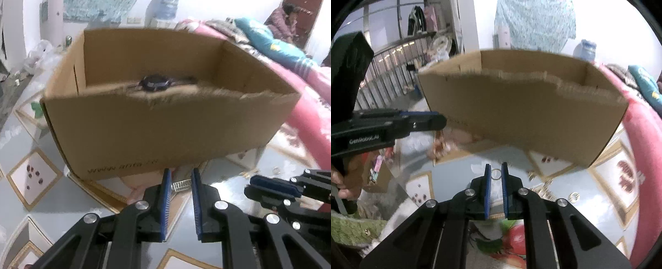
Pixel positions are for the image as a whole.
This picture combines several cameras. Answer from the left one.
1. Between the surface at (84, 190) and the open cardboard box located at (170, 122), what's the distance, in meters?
It comes to 0.121 meters.
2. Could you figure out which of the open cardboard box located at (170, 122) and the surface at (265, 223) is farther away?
The open cardboard box located at (170, 122) is farther.
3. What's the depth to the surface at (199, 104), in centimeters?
About 13.2 centimeters from the camera.
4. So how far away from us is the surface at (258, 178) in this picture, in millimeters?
Maybe 152 millimeters.
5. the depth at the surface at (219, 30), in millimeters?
757 millimeters or so.
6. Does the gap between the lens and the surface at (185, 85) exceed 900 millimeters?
nope
